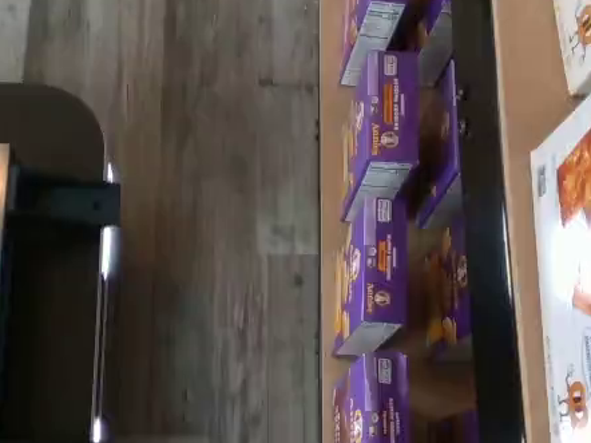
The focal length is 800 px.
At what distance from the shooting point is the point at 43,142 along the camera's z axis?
79.4cm

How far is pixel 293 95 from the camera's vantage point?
1149mm

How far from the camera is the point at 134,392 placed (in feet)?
3.29

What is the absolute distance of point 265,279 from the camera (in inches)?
41.58
